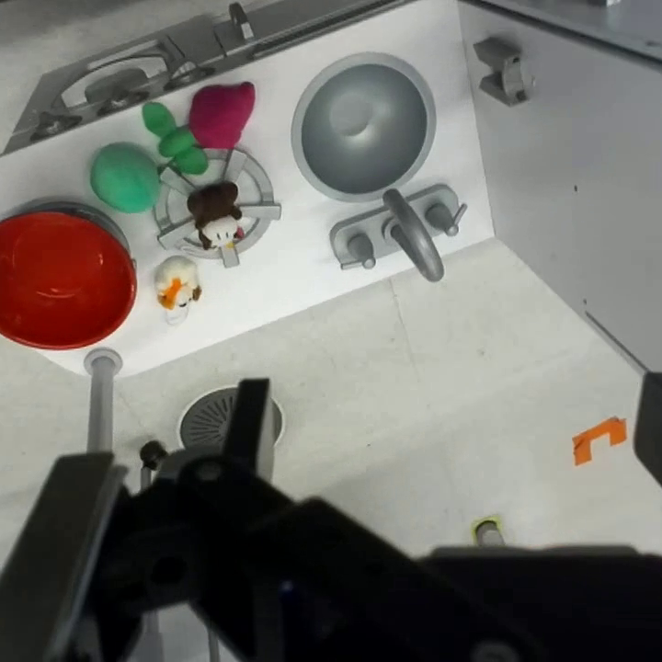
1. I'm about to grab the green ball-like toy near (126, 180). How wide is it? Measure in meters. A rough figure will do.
0.07 m.
